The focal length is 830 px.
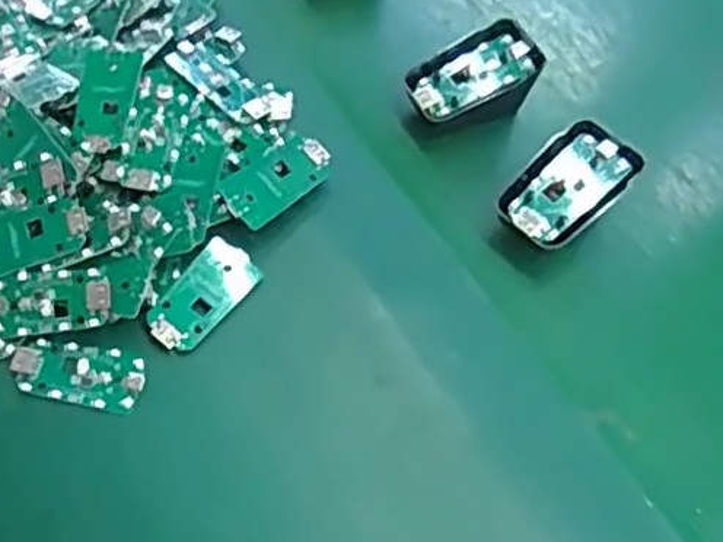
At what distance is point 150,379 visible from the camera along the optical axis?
1.273 feet

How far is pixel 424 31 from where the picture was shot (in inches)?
21.92

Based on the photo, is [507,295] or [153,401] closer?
[153,401]

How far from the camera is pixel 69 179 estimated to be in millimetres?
410

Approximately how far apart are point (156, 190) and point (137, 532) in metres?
0.175

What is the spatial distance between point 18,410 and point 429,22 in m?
0.357

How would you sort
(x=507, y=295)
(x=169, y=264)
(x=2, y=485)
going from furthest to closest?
(x=507, y=295)
(x=169, y=264)
(x=2, y=485)

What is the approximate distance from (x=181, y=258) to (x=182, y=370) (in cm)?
5.9

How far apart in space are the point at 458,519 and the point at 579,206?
179 mm

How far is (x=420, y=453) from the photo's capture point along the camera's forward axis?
15.16 inches

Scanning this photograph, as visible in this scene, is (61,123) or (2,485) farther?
(61,123)

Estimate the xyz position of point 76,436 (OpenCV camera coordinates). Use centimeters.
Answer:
(-13.3, 7.7, 36.6)

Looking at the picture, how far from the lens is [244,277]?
1.387 ft

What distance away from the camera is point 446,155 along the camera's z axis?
50.9 centimetres

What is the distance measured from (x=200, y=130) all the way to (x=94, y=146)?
0.058m

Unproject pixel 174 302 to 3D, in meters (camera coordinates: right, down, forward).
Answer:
(-0.093, 0.015, 0.403)

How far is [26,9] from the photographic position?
0.504 meters

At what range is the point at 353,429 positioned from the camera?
1.269 feet

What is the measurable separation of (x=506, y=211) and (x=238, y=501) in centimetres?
20.7

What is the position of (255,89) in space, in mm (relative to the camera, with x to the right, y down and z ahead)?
(-62, -103, 485)

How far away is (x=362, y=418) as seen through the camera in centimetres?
39.1

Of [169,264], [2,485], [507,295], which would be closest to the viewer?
[2,485]
